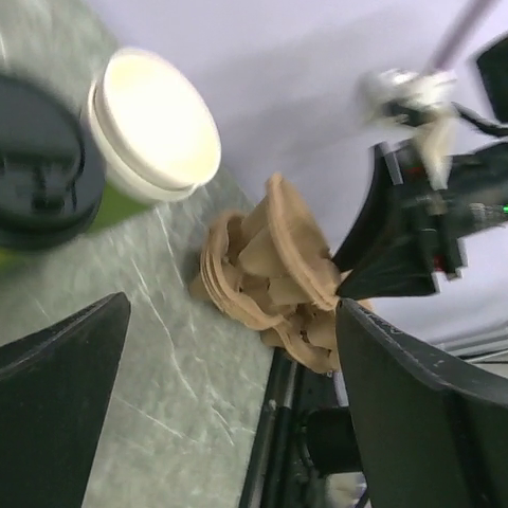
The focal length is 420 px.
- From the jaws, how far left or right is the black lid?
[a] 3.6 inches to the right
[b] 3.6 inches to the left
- [b]
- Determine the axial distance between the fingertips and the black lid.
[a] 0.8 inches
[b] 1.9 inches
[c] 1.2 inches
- [b]
